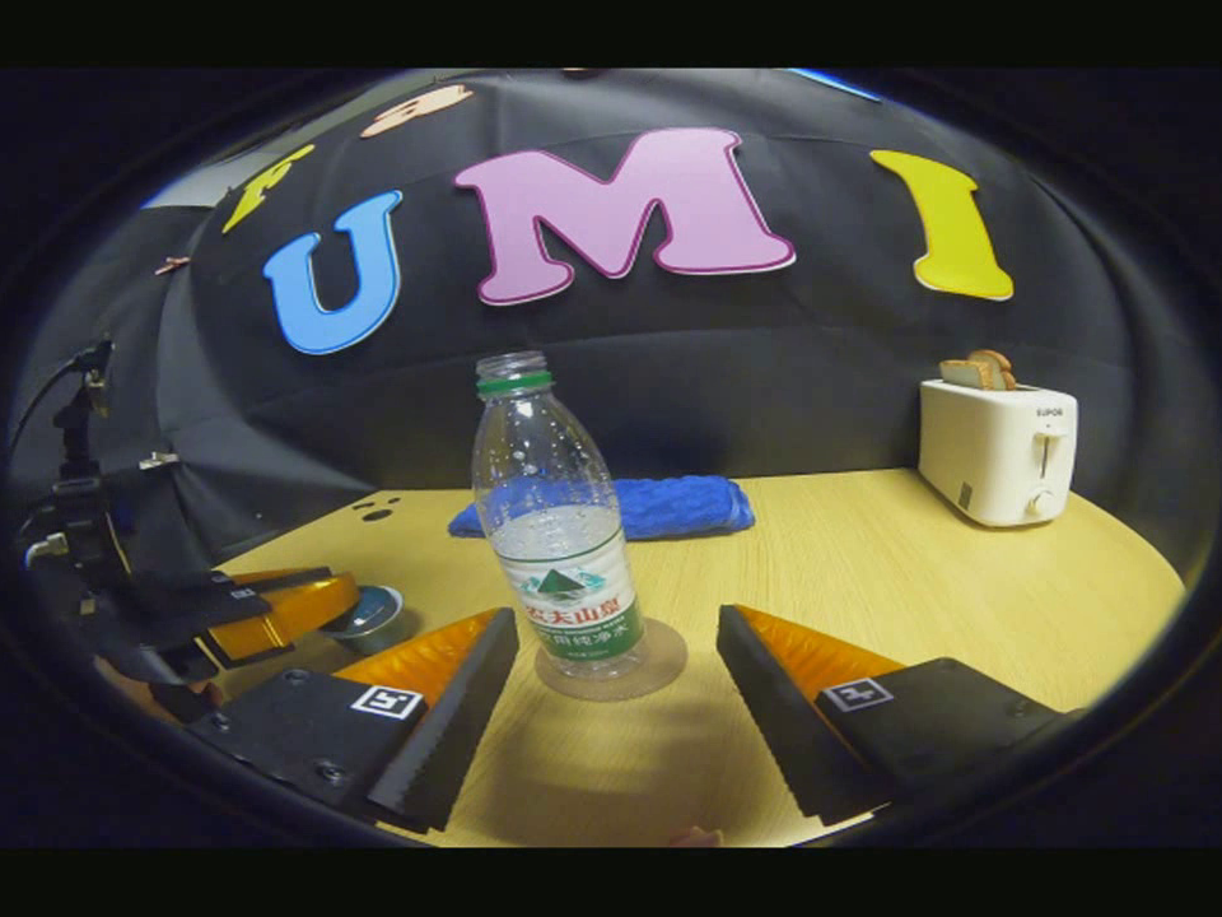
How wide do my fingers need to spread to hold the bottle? The bottle: about 66 mm.
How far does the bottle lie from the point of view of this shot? Its depth is about 187 mm.
